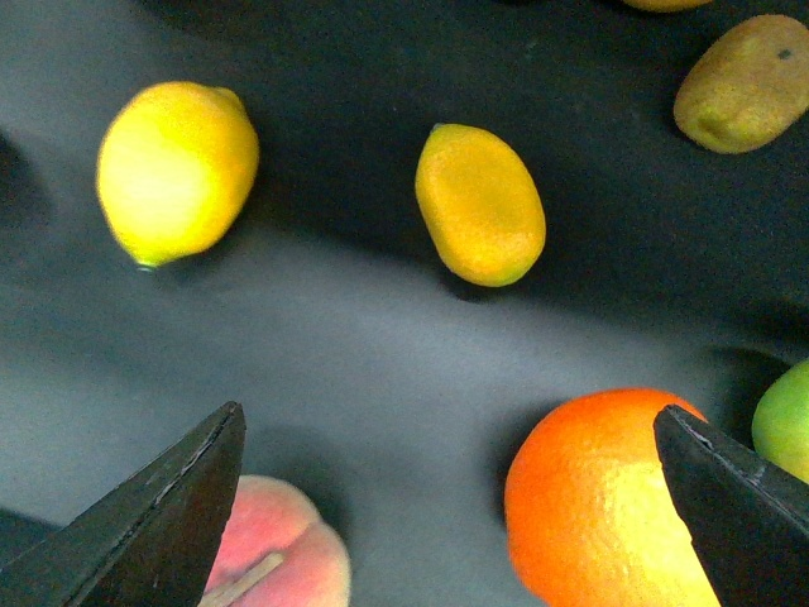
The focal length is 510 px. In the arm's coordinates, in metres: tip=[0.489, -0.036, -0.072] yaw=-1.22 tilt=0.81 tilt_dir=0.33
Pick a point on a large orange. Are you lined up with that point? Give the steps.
Large orange: at (599, 538)
Where the gripper would land if it went straight down: (408, 443)
Offset right in the image: about 0.062 m
Offset up in the image: about -0.032 m
Image right, in the arm's axes = (cos(yaw), sin(yaw)) = (cos(-1.22), sin(-1.22)) = (0.344, -0.939)
Image up, in the arm's axes = (-sin(yaw), cos(yaw)) = (0.939, 0.344)
Move = offset right * image right + offset up * image up = 0.062 * (0.344, -0.939) + (-0.032) * (0.939, 0.344) = (-0.009, -0.069) m
Target = tip + move = (0.489, -0.036) + (-0.009, -0.069) = (0.480, -0.105) m
Distance to move = sqrt((-0.009)^2 + (-0.069)^2) = 0.070 m
Lined up (within 0.02 m)? 0.070 >= 0.02, so no
